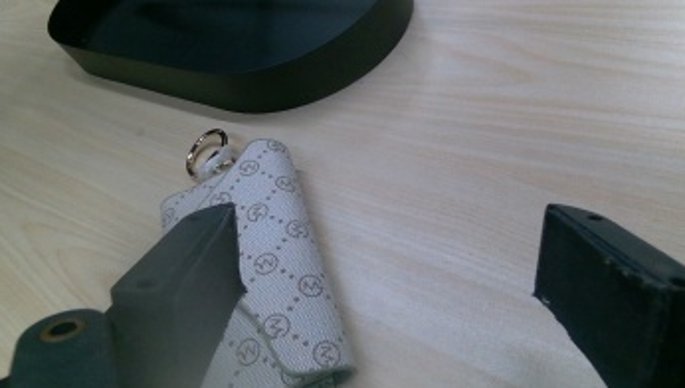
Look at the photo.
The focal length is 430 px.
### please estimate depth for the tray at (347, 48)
0.217 m

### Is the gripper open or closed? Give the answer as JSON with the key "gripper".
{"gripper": "open"}

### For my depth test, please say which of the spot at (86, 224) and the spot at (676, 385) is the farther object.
the spot at (86, 224)

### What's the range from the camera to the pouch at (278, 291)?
0.143 m

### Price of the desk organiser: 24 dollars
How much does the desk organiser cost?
24 dollars

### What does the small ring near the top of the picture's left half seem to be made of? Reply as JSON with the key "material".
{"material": "metal"}

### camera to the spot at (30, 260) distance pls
0.229 m

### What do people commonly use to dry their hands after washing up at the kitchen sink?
A towel

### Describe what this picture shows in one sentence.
A pale patterned pouch-like item with a ring on its end lies on a light wood-grain surface between dark gripper fingers, with a black tray behind it.

